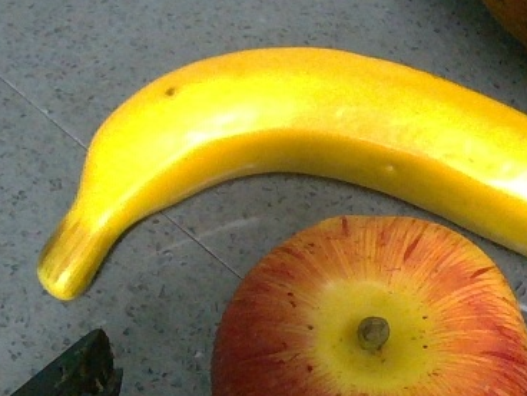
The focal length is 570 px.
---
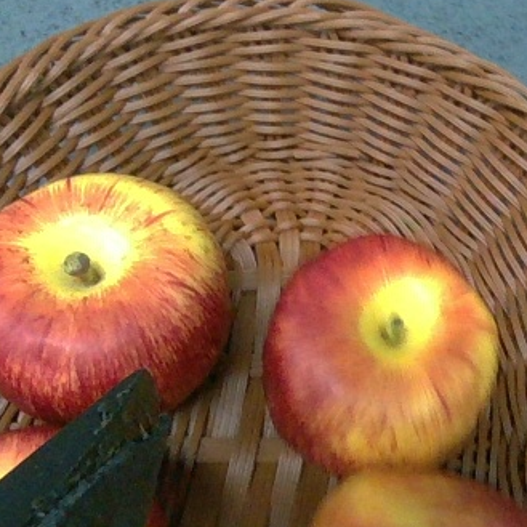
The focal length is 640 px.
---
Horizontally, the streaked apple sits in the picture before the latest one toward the right.
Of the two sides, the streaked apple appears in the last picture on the left.
